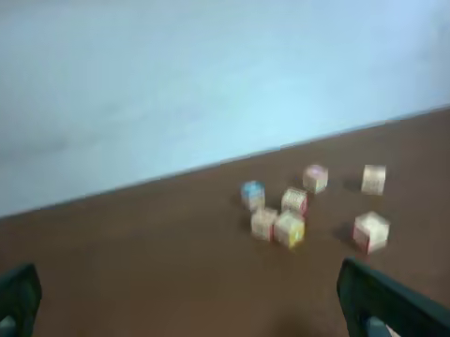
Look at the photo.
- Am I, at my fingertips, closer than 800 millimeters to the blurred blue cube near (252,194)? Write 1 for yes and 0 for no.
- 1
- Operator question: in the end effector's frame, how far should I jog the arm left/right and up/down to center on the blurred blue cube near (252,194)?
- 101 millimeters right, then 188 millimeters down
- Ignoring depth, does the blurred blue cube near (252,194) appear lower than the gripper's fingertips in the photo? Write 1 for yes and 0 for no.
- 0
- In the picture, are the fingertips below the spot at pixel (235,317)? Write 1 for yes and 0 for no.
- 0
